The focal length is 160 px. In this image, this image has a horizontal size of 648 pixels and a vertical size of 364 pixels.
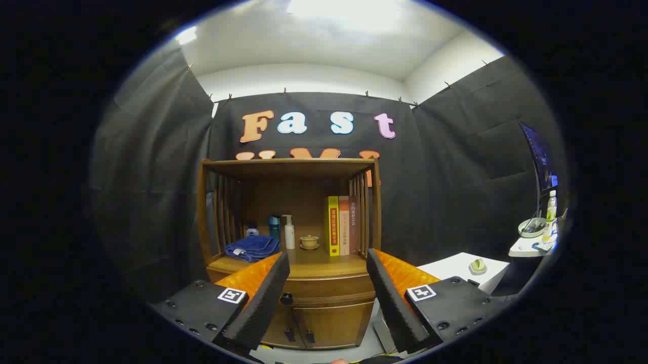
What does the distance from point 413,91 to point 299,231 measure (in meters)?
2.372

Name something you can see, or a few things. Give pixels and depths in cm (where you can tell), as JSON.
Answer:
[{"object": "computer monitor", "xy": [540, 156]}, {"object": "folded blue towel", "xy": [252, 247], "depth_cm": 56.3}, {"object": "wooden shelf cabinet", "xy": [307, 202], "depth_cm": 84.6}, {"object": "closed drawer", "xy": [324, 291], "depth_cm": 41.6}]

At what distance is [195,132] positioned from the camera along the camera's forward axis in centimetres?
93.3

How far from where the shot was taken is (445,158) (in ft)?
3.798

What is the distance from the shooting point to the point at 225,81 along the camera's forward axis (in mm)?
1394

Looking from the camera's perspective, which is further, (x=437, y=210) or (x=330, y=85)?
(x=330, y=85)

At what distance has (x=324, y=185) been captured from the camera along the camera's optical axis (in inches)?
34.17

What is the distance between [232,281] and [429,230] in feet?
5.136

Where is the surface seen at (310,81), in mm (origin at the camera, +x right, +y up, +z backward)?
(-226, 1430, -1586)

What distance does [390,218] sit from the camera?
1242 millimetres

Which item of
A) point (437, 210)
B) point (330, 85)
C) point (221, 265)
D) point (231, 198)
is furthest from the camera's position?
point (330, 85)

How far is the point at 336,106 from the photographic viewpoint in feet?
4.653

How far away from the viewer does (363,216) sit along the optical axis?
632 mm

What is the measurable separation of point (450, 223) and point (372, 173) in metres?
1.133

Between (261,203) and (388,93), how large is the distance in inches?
83.24

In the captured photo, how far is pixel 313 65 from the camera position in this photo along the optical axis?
168.5 centimetres

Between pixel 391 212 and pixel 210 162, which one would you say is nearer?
pixel 210 162

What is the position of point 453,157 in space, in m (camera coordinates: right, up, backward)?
(1.075, 0.261, -1.074)
